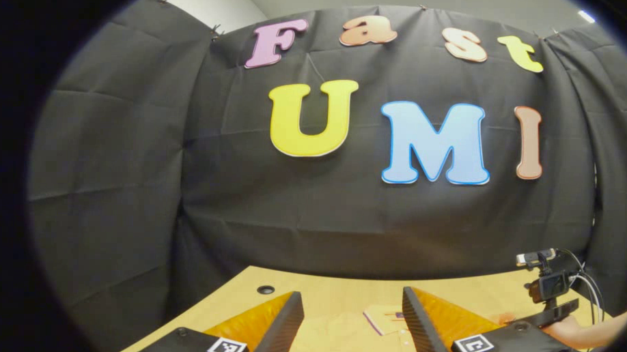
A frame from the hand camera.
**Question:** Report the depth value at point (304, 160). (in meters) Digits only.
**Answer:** 0.760

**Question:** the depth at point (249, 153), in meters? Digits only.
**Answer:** 0.833

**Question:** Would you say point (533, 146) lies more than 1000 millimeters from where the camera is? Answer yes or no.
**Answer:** no

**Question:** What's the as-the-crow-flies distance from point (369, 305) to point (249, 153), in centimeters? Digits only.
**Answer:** 72.8

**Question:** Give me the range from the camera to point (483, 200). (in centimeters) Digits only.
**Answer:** 56.0

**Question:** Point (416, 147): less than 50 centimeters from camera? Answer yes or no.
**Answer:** no

